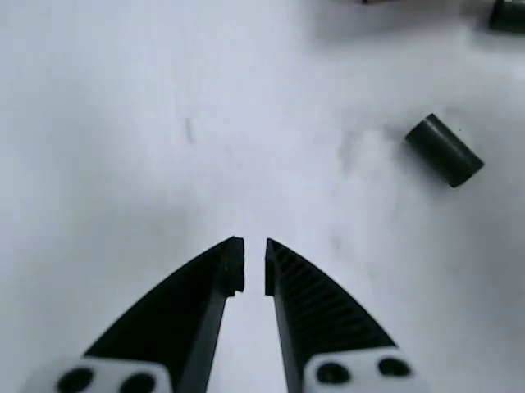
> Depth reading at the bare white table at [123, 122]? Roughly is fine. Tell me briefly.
Roughly 23cm.
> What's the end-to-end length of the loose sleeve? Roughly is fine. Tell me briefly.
3cm or so.
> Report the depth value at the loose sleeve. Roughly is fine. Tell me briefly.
17cm from the camera.
